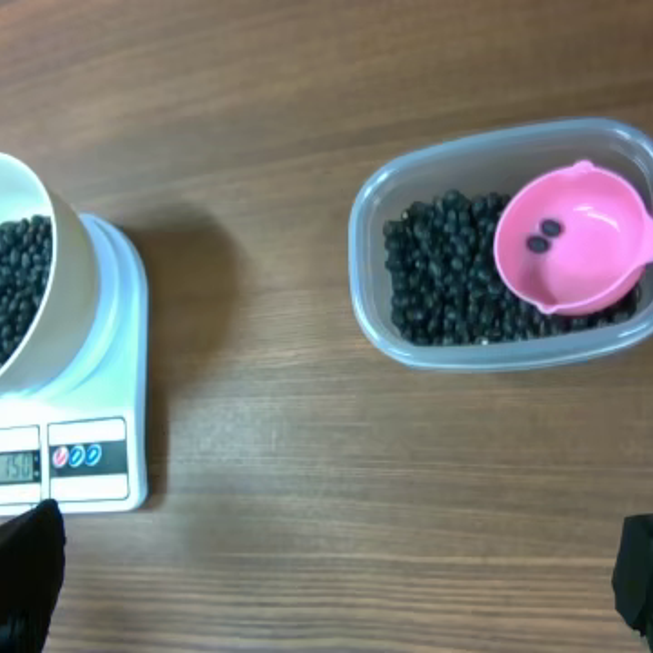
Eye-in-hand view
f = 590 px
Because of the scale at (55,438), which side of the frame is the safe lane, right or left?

right

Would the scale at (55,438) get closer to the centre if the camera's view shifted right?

no

